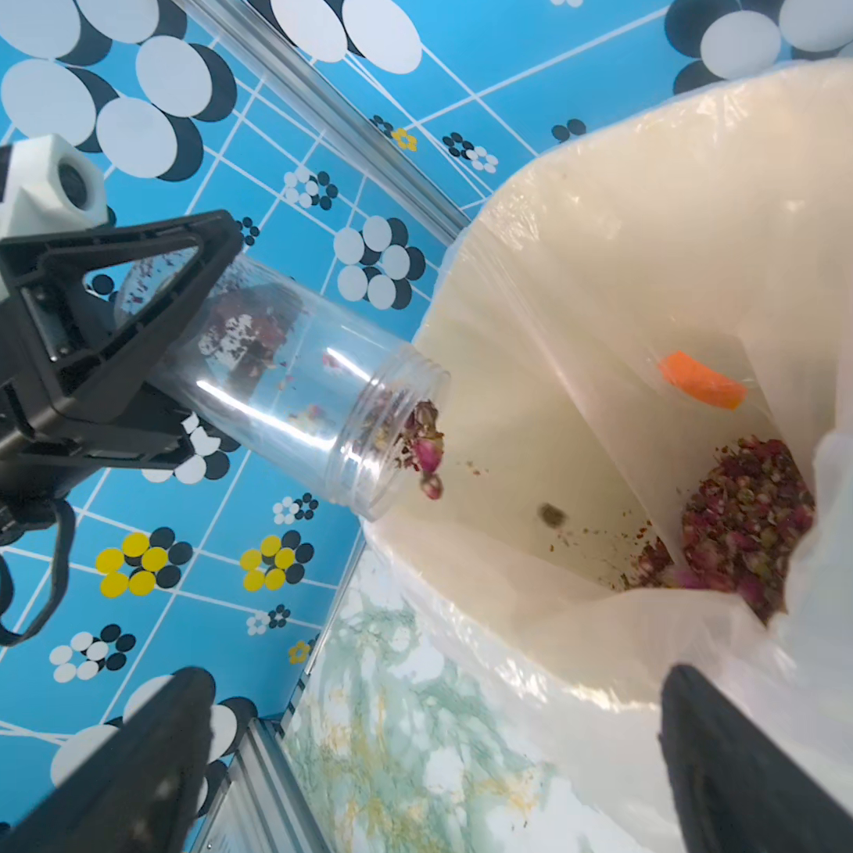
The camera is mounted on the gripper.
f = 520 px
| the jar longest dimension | 0.09 meters |
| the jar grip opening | 0.06 meters |
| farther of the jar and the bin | the bin |
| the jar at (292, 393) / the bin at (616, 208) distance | 0.19 meters |
